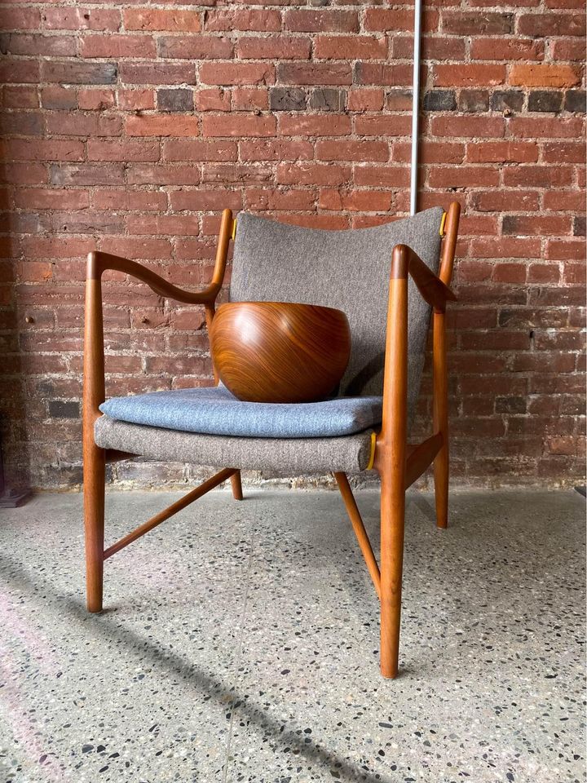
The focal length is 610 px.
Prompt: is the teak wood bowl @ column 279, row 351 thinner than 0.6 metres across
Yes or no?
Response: yes

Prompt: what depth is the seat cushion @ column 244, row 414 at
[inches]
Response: 39.6 inches, roughly.

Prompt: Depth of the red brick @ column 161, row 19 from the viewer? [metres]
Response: 1.764 metres from the camera.

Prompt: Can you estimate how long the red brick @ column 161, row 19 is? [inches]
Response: close to 9.0 inches

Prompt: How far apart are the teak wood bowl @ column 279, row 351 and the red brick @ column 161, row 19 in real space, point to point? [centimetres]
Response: The distance is about 125.9 centimetres.

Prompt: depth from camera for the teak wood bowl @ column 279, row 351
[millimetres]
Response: Its depth is about 1102 millimetres.

